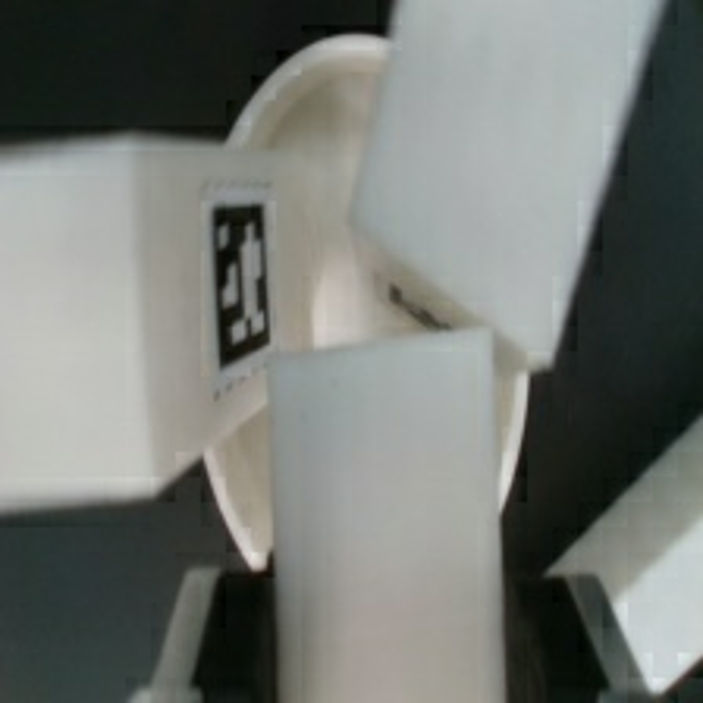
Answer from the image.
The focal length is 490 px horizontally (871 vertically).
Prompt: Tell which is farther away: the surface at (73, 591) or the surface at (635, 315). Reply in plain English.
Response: The surface at (73, 591), by depth.

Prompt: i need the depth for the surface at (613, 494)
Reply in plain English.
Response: Roughly 171 millimeters.

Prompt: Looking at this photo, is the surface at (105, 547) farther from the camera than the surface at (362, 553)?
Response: yes

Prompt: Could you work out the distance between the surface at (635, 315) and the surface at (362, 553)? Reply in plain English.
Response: ~124 millimeters

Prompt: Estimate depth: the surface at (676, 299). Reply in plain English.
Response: 161 millimeters or so.

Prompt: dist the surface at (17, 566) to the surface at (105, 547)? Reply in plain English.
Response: approx 41 millimeters

